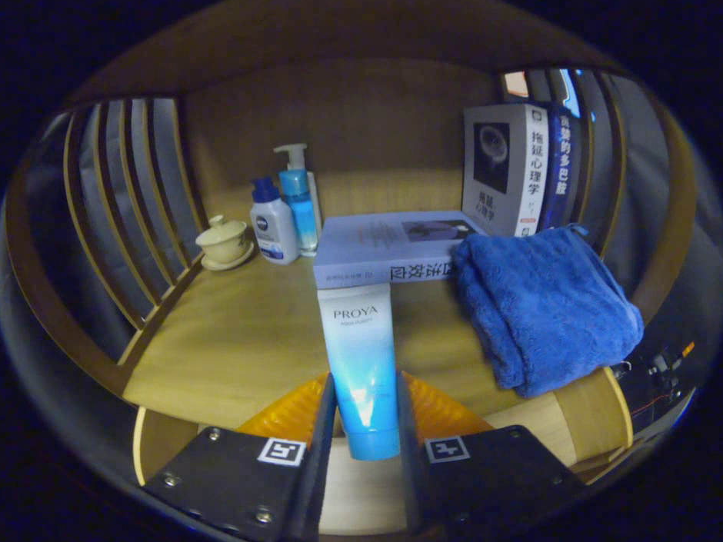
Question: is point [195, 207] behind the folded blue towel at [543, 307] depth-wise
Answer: yes

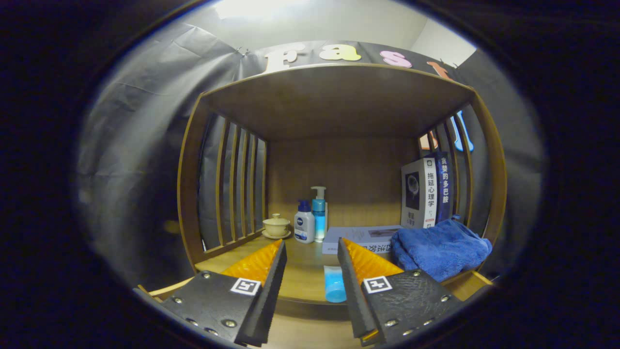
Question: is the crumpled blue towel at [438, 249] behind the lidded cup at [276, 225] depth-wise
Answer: no

